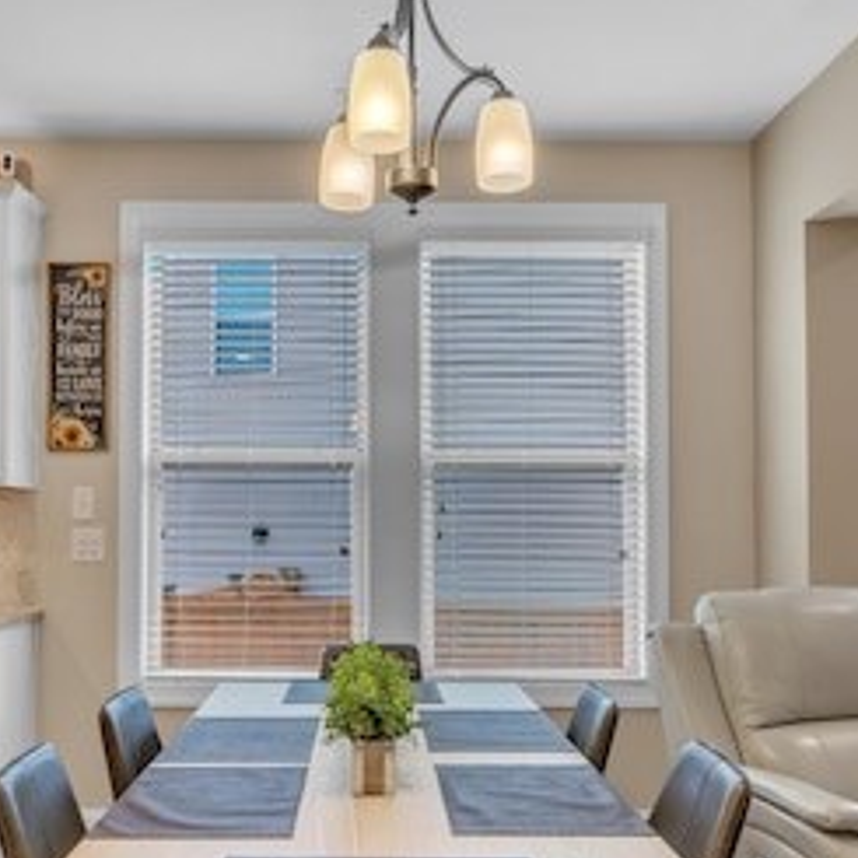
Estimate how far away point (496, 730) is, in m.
2.539
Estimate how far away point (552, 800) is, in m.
1.950
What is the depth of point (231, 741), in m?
2.457
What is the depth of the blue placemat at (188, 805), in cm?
193.3
